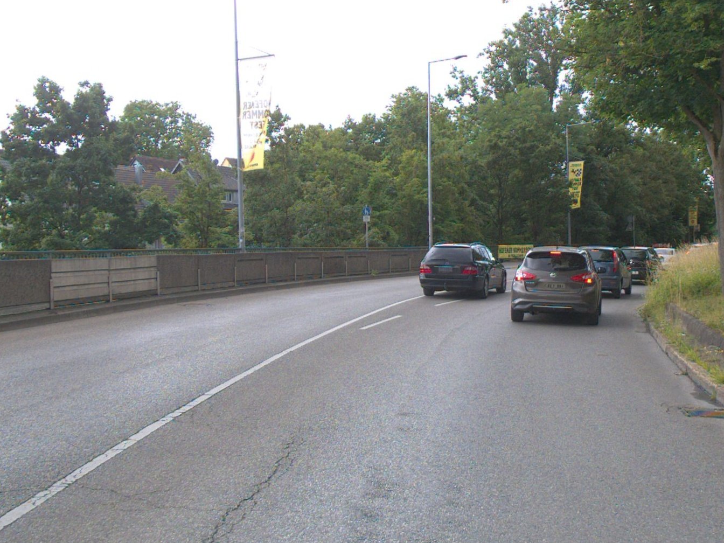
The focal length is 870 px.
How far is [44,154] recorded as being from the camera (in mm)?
31049

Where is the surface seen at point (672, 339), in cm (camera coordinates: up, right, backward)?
(-101, 488, -1341)

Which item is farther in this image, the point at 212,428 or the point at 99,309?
the point at 99,309

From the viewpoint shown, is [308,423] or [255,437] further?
[308,423]

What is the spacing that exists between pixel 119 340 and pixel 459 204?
46366 mm

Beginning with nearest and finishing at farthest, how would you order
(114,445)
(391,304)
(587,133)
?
(114,445), (391,304), (587,133)

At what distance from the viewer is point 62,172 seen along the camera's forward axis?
30223 mm

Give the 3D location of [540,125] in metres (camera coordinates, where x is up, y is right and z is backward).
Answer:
(10.82, 13.88, -66.60)

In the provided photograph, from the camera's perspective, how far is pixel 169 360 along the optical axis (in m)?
11.4

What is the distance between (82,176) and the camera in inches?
1210

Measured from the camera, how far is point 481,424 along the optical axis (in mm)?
7792

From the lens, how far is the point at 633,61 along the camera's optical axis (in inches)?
629

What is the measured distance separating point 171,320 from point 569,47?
31.4 feet

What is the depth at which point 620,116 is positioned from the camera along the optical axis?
1879 cm

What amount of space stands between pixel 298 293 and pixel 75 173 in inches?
431

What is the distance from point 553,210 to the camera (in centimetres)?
6739

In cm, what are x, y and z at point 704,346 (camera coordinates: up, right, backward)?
(-103, 495, -1230)

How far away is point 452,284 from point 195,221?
19194 millimetres

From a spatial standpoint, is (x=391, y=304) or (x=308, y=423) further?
(x=391, y=304)

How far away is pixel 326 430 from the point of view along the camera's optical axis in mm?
7307

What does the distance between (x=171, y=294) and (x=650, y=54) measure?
1203 cm

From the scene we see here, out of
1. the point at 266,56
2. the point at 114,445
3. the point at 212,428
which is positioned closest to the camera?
the point at 114,445

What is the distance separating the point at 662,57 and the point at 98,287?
468 inches
